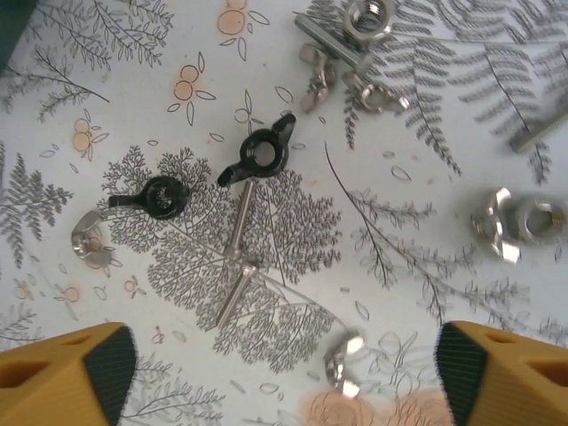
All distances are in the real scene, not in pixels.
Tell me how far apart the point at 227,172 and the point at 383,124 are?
66 millimetres

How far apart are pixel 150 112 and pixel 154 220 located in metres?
0.052

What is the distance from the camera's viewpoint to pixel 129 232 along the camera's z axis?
0.172 metres

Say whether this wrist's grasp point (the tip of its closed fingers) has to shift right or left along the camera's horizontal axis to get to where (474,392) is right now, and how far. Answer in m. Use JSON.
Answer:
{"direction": "right", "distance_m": 0.043}

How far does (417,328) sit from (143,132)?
0.152 metres

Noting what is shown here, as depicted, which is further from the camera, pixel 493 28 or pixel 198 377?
pixel 198 377

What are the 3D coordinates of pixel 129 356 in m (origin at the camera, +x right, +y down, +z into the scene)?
(-0.043, 0.040, 0.096)

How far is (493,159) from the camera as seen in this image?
13.4cm

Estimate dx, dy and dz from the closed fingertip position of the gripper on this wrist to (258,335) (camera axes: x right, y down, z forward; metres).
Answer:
(-0.013, 0.022, 0.066)

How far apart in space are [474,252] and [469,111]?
0.055 metres

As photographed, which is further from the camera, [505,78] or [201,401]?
[201,401]

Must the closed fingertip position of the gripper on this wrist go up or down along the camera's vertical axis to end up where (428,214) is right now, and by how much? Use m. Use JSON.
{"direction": "up", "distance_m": 0.033}

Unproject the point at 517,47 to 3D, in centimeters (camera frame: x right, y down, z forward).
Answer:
(8.7, -6.2, 13.0)

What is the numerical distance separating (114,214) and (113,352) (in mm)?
103

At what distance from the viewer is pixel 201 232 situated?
0.163m

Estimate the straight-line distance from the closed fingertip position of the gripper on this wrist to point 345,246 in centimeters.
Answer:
6.4

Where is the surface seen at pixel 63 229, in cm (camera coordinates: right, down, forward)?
(-11.6, 0.9, 18.1)

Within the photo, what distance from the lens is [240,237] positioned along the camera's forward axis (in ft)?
0.508

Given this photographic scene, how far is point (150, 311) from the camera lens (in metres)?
0.172

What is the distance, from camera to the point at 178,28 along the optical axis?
16.1 cm

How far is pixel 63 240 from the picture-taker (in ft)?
0.597

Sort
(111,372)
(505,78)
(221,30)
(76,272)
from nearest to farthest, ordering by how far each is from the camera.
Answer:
(111,372)
(505,78)
(221,30)
(76,272)

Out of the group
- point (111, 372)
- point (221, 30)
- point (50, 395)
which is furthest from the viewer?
point (221, 30)

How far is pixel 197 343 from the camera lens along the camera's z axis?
0.167 metres

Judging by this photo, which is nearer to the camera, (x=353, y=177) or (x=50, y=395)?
(x=50, y=395)

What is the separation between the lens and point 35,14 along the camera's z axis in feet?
0.583

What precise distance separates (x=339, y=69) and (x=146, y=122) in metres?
0.093
